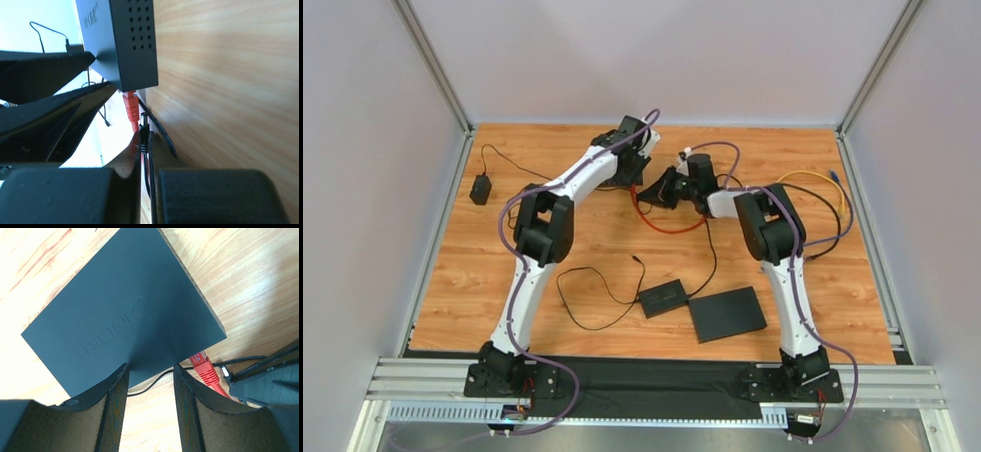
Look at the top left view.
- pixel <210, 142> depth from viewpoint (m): 0.08
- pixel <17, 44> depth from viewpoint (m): 0.54
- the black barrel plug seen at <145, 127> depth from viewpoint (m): 0.14
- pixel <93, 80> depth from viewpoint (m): 0.44
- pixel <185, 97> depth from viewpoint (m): 0.09
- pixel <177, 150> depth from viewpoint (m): 0.11
